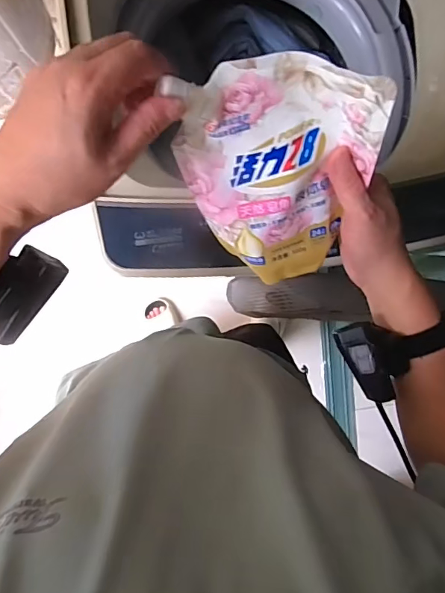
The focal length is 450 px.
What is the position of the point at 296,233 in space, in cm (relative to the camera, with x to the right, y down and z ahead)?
(6.5, -5.6, 40.0)

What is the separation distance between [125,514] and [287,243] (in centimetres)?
26.2

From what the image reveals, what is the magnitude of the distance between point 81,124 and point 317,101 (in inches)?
6.38

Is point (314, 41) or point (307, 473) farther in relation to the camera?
point (314, 41)

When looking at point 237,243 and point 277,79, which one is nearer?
point 277,79

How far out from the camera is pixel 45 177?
265 millimetres

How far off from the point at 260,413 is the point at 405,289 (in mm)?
167

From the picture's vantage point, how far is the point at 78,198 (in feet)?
0.928

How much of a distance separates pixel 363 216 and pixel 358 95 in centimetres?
10.5

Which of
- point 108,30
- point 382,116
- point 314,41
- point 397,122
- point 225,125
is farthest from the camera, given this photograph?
point 314,41

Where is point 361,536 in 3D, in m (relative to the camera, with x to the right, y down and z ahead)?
(0.068, 0.117, 0.221)

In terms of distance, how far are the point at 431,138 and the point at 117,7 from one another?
1.421 ft

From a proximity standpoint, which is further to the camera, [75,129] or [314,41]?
[314,41]

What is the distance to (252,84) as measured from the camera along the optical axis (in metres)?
0.300

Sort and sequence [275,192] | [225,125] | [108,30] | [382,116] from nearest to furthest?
1. [382,116]
2. [225,125]
3. [275,192]
4. [108,30]

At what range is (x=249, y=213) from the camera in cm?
37.5

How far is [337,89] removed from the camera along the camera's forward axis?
29.5cm

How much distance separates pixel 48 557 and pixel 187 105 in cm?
26.4

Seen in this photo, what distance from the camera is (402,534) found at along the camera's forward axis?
23.1 cm

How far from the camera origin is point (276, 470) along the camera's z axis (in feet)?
0.851

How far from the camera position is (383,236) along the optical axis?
0.369 meters

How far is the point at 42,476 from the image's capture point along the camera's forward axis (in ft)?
0.844

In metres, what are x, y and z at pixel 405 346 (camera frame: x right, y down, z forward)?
(0.157, 0.043, 0.387)
